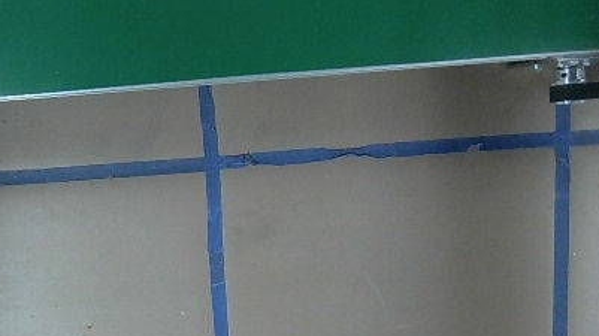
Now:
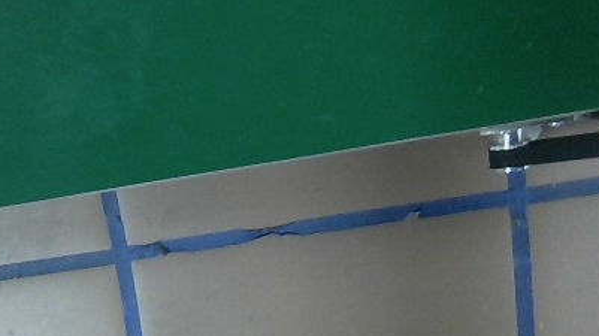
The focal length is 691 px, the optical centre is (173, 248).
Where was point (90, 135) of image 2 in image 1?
[228, 27]
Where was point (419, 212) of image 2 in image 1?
[479, 145]
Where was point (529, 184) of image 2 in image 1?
[573, 128]
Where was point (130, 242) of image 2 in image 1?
[221, 152]
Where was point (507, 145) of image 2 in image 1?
[566, 81]
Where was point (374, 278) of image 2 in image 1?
[436, 201]
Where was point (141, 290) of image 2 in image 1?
[226, 197]
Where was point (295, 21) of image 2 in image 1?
out of view
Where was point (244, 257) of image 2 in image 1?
[323, 173]
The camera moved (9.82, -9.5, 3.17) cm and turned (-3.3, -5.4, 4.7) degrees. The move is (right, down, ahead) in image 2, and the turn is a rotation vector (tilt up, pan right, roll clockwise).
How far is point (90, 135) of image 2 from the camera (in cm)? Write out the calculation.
Match in image 1: (228, 27)
Lens distortion: small
Corrected for the turn = (228, 27) rotated by (3.3, 5.4, -4.7) degrees = (275, -27)
Disparity in x = 275 - 90 = 185 px
Pixels from centre = 275 - 173 = 102 px
Depth = (focal length × move right - pixels from centre × move ahead) / disparity = (691 × 9.82 - 102 × 3.17) / 185 = (6785.62 - 323.34) / 185 = 6462.28 / 185 = 34.9 cm
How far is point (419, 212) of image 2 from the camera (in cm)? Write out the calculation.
Match in image 1: (479, 145)
Lens distortion: small
Corrected for the turn = (479, 145) rotated by (3.3, 5.4, -4.7) degrees = (553, 69)
Disparity in y = 69 - 212 = -143 px
Pixels from centre = 69 - 248 = -179 px
Depth = (focal length × move down - pixels from centre × move ahead) / disparity = (691 × (-9.5) - (-179) × 3.17) / (-143) = (-6564.5 - (-567.43)) / (-143) = -5997.07 / (-143) = 41.9 cm
